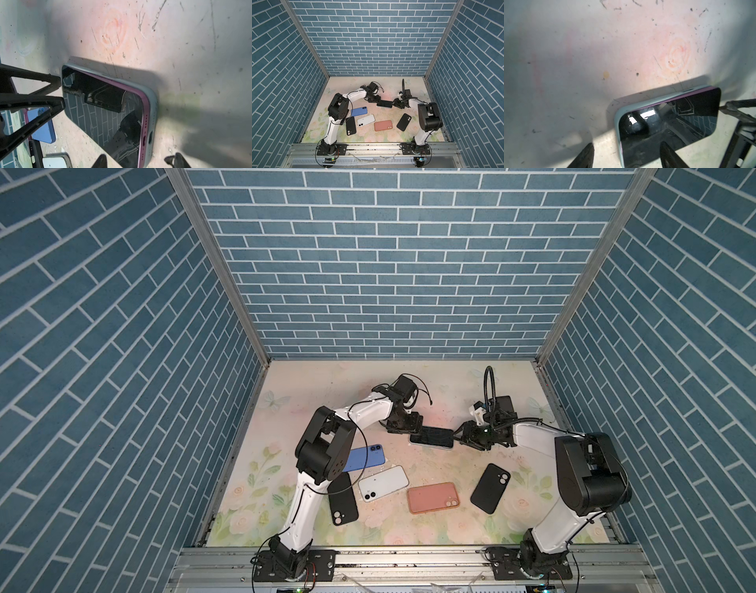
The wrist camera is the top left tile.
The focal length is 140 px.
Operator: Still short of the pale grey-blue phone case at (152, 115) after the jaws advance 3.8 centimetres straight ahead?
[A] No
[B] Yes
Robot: A
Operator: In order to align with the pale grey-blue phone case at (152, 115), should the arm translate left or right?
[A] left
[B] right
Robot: B
